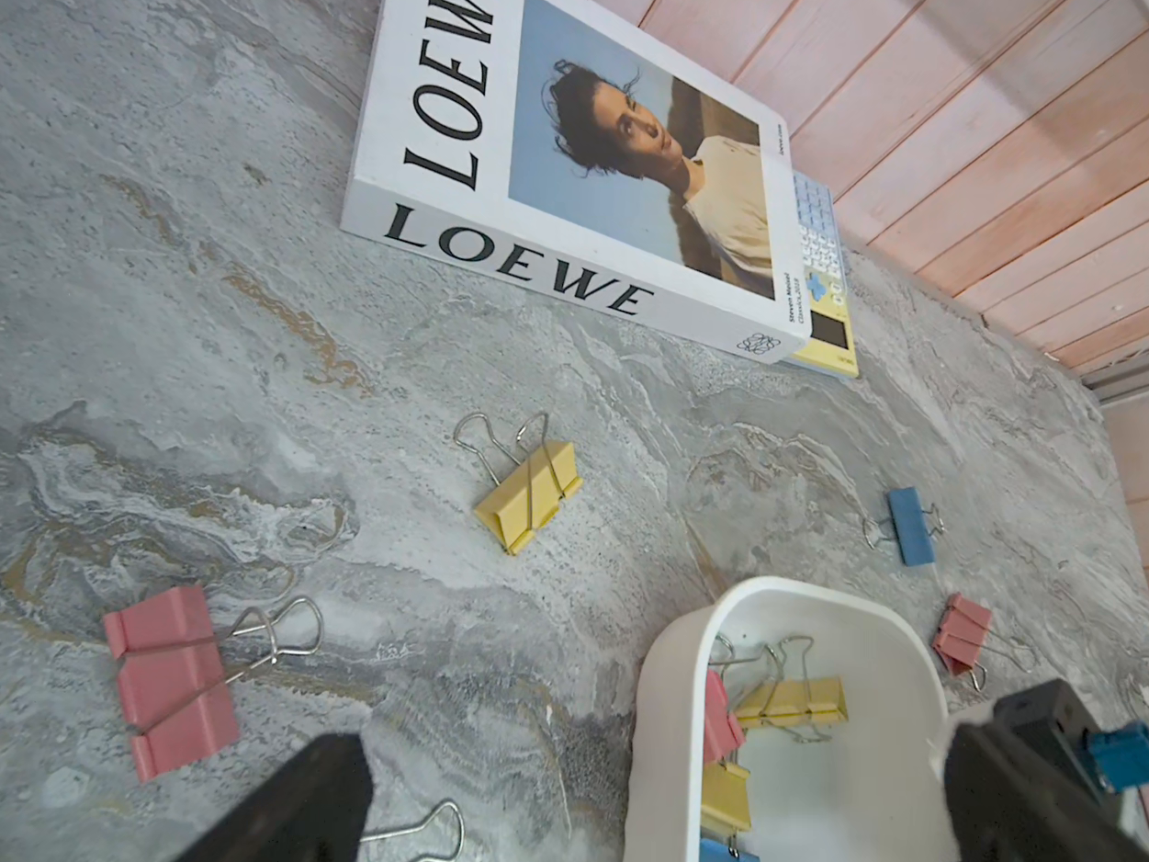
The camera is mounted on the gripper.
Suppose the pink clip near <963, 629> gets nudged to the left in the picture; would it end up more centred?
yes
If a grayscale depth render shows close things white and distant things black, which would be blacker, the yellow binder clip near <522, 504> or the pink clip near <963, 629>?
the pink clip
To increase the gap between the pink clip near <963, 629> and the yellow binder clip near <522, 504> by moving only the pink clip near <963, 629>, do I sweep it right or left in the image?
right
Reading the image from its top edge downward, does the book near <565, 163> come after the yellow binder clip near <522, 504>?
no
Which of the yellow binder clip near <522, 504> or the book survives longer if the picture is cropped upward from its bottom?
the book
